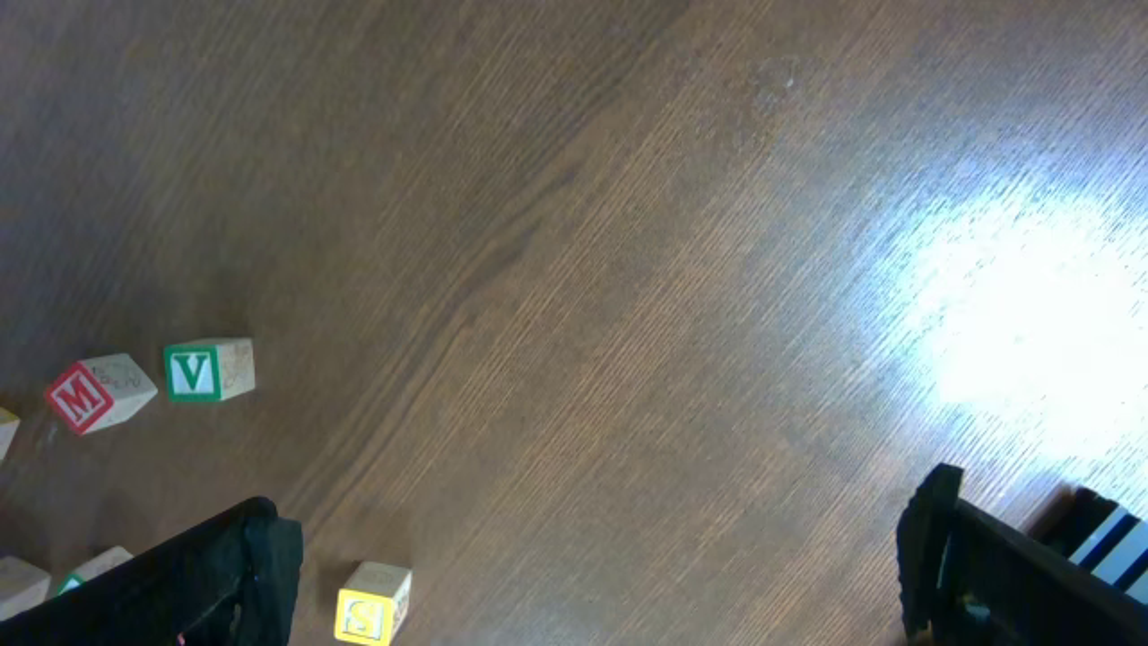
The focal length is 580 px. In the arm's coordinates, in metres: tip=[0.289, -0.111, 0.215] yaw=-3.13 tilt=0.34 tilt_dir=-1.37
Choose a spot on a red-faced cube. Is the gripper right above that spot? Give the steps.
Red-faced cube: pixel (104, 388)
Where the gripper would land: (599, 346)
Offset right in the picture ≈ -0.264 m
Offset up in the picture ≈ -0.022 m
Picture right, in the arm's axes = (cos(yaw), sin(yaw)) = (cos(-3.13), sin(-3.13)) = (-1.000, -0.012)
Picture up, in the arm's axes = (-sin(yaw), cos(yaw)) = (0.012, -1.000)
Move = offset right * picture right + offset up * picture up = -0.264 * (-1.000, -0.012) + (-0.022) * (0.012, -1.000) = (0.264, 0.025) m
New position = tip + move = (0.289, -0.111) + (0.264, 0.025) = (0.553, -0.086) m
Distance to move = sqrt(0.264^2 + 0.025^2) = 0.265 m
Lined up (within 0.02 m)? 0.265 >= 0.02, so no
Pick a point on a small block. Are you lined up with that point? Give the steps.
Small block: pixel (377, 591)
Where the gripper would land: (599, 346)
Offset right in the picture ≈ -0.119 m
Offset up in the picture ≈ -0.133 m
Picture right, in the arm's axes = (cos(yaw), sin(yaw)) = (cos(-3.13), sin(-3.13)) = (-1.000, -0.012)
Picture up, in the arm's axes = (-sin(yaw), cos(yaw)) = (0.012, -1.000)
Move = offset right * picture right + offset up * picture up = -0.119 * (-1.000, -0.012) + (-0.133) * (0.012, -1.000) = (0.117, 0.134) m
New position = tip + move = (0.289, -0.111) + (0.117, 0.134) = (0.406, 0.023) m
Distance to move = sqrt(0.117^2 + 0.134^2) = 0.178 m
Lined up (within 0.02 m)? 0.178 >= 0.02, so no
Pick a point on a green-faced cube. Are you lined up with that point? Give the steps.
Green-faced cube: pixel (208, 365)
Where the gripper would land: (599, 346)
Offset right in the picture ≈ -0.203 m
Offset up in the picture ≈ -0.008 m
Picture right, in the arm's axes = (cos(yaw), sin(yaw)) = (cos(-3.13), sin(-3.13)) = (-1.000, -0.012)
Picture up, in the arm's axes = (-sin(yaw), cos(yaw)) = (0.012, -1.000)
Move = offset right * picture right + offset up * picture up = -0.203 * (-1.000, -0.012) + (-0.008) * (0.012, -1.000) = (0.203, 0.010) m
New position = tip + move = (0.289, -0.111) + (0.203, 0.010) = (0.492, -0.101) m
Distance to move = sqrt(0.203^2 + 0.010^2) = 0.203 m
Lined up (within 0.02 m)? 0.203 >= 0.02, so no
